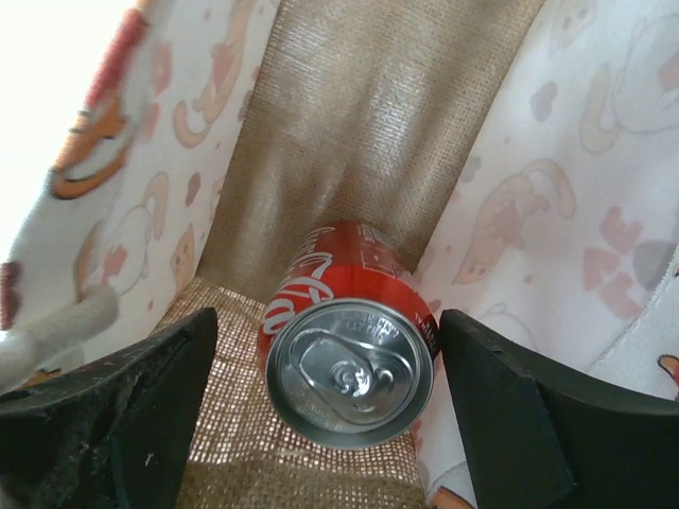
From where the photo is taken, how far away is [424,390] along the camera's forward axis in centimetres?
13.2

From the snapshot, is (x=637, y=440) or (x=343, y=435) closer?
(x=637, y=440)

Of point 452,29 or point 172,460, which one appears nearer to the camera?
point 172,460

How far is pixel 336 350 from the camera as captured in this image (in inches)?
5.11

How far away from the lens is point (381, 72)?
0.213 m

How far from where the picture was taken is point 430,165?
0.227 meters

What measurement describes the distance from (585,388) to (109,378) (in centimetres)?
9.2

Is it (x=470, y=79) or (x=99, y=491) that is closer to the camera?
(x=99, y=491)

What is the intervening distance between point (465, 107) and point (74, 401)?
213mm

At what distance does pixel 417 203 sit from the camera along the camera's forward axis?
232 mm

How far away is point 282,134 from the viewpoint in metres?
0.221

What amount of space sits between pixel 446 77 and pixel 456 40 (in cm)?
1.8

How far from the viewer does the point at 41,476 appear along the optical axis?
0.061 meters

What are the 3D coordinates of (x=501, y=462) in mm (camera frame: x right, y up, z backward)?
(36, -46, -92)

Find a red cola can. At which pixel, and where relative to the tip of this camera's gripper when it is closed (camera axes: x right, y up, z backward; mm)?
[351,348], offset (8, -8, 19)

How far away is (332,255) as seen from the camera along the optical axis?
164 millimetres

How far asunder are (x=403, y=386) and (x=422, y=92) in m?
0.155

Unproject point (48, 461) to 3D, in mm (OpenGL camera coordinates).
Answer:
(-43, -30, -61)
